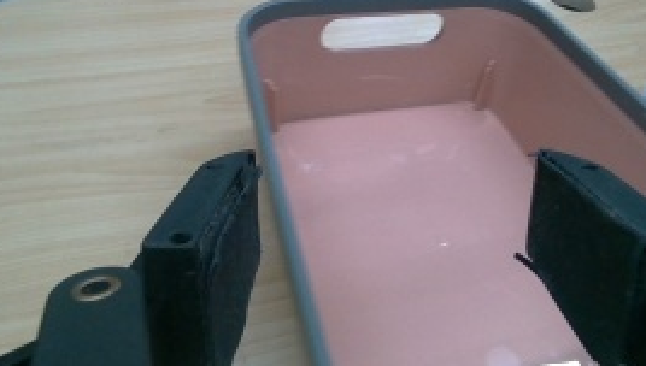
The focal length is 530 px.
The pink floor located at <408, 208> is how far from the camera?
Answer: Estimated at 31.5 cm.
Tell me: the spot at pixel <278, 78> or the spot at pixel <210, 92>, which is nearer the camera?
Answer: It's the spot at pixel <278, 78>.
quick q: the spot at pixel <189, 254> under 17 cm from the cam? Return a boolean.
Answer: true
